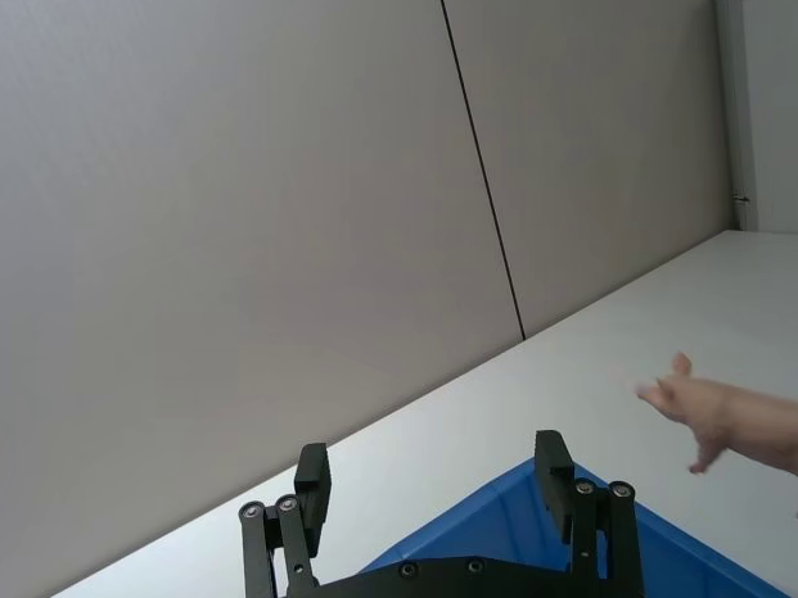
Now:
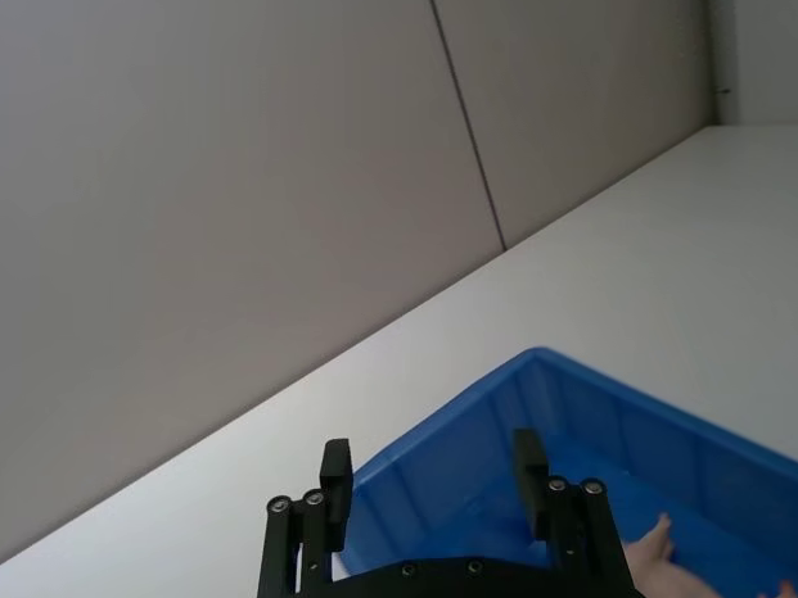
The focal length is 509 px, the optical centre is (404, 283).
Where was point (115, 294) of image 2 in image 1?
[151, 359]
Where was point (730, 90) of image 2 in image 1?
[749, 199]
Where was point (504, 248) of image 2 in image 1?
[523, 337]
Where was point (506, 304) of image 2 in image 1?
[523, 396]
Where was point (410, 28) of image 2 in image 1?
[447, 131]
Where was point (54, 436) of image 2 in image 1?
[76, 493]
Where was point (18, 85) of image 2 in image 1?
[96, 168]
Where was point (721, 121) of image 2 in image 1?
[740, 226]
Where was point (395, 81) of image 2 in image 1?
[429, 177]
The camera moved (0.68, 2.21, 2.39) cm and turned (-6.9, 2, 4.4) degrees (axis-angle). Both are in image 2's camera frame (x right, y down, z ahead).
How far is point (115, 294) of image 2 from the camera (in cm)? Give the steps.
Match in image 1: (151, 359)
Lens distortion: small
Corrected for the turn = (151, 359) rotated by (6.9, -2, -4.4) degrees = (136, 318)
Disparity in y = 318 − 294 = 24 px
Pixels from centre = 318 − 283 = 35 px
Depth = (focal length × move down − pixels from centre × move ahead) ÷ disparity = (509 × 2.21 − 35 × 2.39) ÷ 24 = (1124.89 − 83.65) ÷ 24 = 1041.24 ÷ 24 = 43.4 cm
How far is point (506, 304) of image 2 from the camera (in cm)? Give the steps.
Match in image 1: (523, 396)
Lens distortion: small
Corrected for the turn = (523, 396) rotated by (6.9, -2, -4.4) degrees = (508, 324)
Disparity in y = 324 − 304 = 20 px
Pixels from centre = 324 − 283 = 41 px
Depth = (focal length × move down − pixels from centre × move ahead) ÷ disparity = (509 × 2.21 − 41 × 2.39) ÷ 20 = (1124.89 − 97.99) ÷ 20 = 1026.9 ÷ 20 = 51.3 cm
